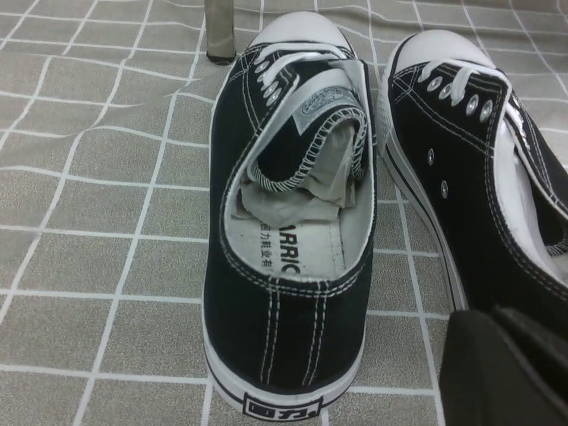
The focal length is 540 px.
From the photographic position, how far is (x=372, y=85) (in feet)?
1.308

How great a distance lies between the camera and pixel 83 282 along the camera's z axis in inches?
9.95

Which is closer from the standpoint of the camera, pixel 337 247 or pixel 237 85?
pixel 337 247

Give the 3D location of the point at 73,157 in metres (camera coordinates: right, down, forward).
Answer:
(-0.122, -0.032, 0.312)

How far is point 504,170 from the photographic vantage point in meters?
0.229

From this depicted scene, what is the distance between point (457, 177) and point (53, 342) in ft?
0.633

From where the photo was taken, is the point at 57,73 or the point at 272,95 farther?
the point at 57,73

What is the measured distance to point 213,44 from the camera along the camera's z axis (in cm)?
39.2

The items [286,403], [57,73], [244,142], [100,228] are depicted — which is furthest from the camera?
[57,73]

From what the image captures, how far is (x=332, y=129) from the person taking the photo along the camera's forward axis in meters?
0.217

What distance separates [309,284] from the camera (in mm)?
162

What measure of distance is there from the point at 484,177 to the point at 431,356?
0.083 metres

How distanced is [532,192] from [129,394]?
0.189 metres

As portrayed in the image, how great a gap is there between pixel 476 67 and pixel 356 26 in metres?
0.209

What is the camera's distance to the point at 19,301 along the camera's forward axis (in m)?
0.242

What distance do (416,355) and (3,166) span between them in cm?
24.3

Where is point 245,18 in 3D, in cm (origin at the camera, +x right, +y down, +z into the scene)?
(-3.3, -16.4, 45.6)

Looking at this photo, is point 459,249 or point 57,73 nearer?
point 459,249

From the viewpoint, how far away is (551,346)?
10.0cm

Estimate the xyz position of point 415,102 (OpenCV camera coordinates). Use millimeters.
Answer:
(73, -61, 299)

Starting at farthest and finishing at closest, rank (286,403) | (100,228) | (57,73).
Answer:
1. (57,73)
2. (100,228)
3. (286,403)

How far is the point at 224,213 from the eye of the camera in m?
0.200

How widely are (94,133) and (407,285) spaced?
0.671 ft
